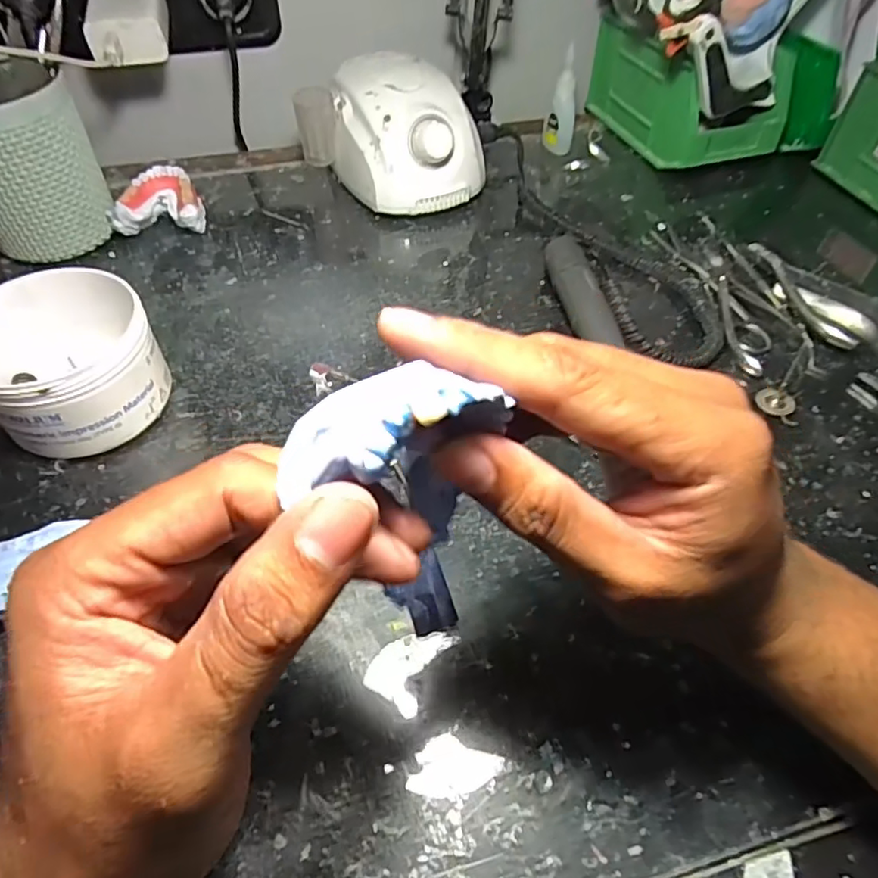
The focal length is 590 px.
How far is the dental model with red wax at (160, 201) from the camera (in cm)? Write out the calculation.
Edge pixels: (106, 214), (206, 214)
Real size ≈ 7.7 cm
Apparent size = 206 - 106 = 100 px
Distance = focal length * real size / apparent size = 590 * 7.7 / 100 = 45.4 cm
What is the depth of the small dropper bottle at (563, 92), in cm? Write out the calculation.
Edge pixels: (571, 43), (557, 155)
Real size ≈ 10.1 cm
Apparent size = sqrt((571 - 557)^2 + (155 - 43)^2) = 113 px
Distance = focal length * real size / apparent size = 590 * 10.1 / 113 = 52.7 cm
